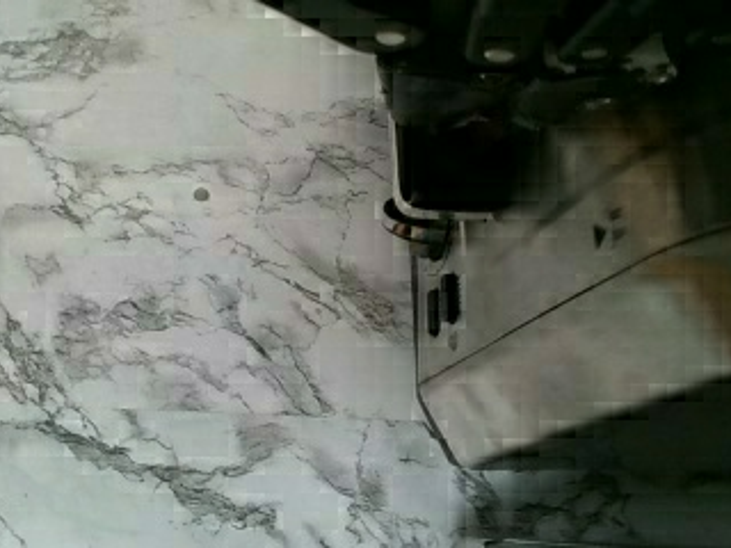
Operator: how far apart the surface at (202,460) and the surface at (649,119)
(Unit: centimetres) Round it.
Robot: 18cm.
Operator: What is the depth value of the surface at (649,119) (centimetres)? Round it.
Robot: 14cm.
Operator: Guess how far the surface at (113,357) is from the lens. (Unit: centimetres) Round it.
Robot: 25cm.
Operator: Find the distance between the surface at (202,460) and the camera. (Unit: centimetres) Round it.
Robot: 25cm.
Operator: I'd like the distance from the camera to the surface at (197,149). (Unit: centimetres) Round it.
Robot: 29cm.
